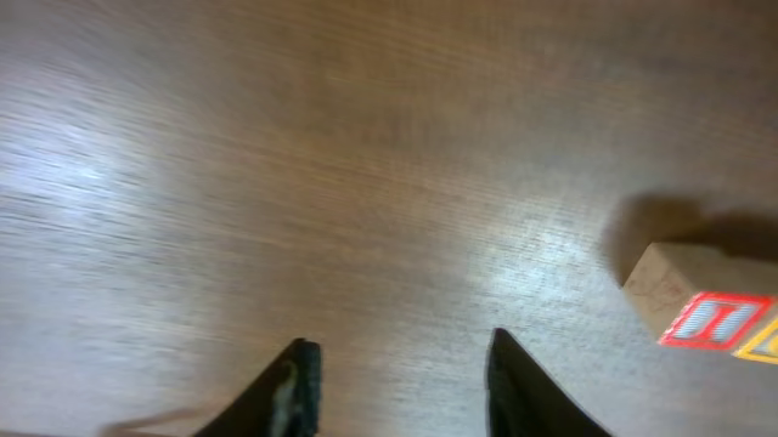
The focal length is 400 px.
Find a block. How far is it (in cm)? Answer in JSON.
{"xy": [700, 293], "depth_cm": 14.1}
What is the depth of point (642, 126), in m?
0.138
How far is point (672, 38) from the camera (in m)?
0.122
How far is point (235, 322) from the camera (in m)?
0.196
